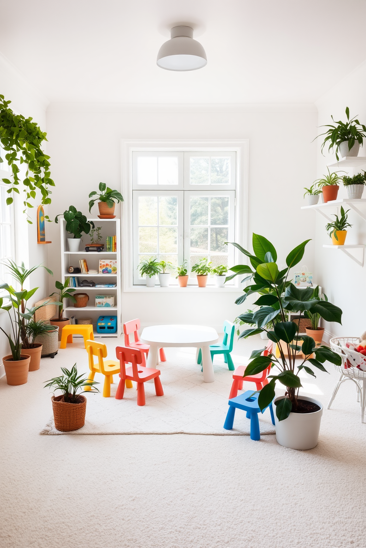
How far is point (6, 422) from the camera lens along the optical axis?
3.04m

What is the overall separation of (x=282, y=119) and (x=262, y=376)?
11.7ft

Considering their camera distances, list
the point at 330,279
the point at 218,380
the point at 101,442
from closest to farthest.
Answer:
the point at 101,442 < the point at 218,380 < the point at 330,279

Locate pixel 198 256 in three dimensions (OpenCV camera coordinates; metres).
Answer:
(0.22, -0.24, 5.83)

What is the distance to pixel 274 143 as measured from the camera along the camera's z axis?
5.46 m

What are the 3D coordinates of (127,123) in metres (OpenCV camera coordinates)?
(-0.71, -1.94, 5.44)

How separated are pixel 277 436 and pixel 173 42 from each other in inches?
116

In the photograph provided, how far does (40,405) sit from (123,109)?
12.3 ft

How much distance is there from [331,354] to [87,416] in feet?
5.86

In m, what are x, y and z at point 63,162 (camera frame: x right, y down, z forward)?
(-1.53, -1.43, 5.45)

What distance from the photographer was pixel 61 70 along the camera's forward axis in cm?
420

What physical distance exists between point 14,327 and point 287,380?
2.91 metres

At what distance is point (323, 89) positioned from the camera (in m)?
4.78

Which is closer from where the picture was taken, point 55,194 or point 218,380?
point 218,380

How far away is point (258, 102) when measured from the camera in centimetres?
530

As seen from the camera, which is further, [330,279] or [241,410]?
[330,279]

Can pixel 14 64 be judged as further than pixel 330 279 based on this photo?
No

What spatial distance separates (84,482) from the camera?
7.60ft

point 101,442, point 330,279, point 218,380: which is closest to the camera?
point 101,442

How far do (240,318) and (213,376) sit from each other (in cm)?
140

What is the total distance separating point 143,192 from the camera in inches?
224

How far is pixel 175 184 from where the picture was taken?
5707 millimetres

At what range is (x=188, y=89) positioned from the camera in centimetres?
473
